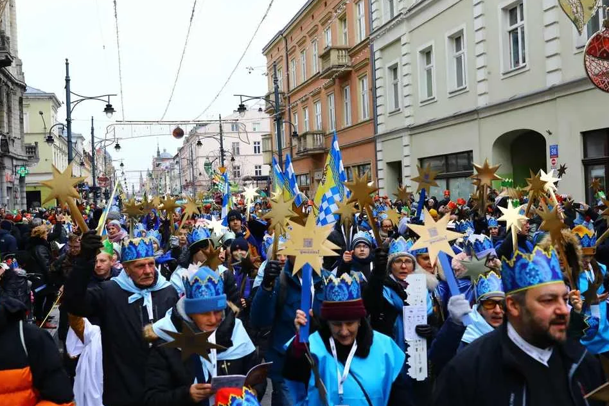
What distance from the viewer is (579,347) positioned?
288 cm

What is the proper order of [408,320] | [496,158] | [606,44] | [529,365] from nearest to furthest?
[529,365]
[408,320]
[606,44]
[496,158]

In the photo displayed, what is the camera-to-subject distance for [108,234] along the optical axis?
10.2 metres

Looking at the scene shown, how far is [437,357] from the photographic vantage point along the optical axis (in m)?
4.33

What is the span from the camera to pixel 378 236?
20.9 feet

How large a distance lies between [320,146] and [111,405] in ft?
112

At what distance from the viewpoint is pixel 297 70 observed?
43.3 m

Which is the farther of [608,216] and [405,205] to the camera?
[405,205]

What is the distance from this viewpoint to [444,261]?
5.33m

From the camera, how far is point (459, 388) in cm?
279

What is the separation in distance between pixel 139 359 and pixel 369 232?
5.29 m

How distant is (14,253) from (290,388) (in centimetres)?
848

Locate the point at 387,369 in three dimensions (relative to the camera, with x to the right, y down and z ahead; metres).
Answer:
(0.46, 0.92, 4.01)

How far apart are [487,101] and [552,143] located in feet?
11.4

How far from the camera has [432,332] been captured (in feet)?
16.9

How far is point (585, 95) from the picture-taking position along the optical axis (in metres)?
16.7

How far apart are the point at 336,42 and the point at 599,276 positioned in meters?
29.9

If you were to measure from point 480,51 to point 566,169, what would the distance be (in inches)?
210

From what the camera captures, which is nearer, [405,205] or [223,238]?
[223,238]

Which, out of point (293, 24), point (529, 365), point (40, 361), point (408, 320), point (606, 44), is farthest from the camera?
point (293, 24)

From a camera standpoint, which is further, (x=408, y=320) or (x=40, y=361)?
(x=408, y=320)

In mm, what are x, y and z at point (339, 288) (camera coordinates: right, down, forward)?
(199, 488, 4110)

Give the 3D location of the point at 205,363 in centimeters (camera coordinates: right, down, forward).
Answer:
(-55, 90, 404)
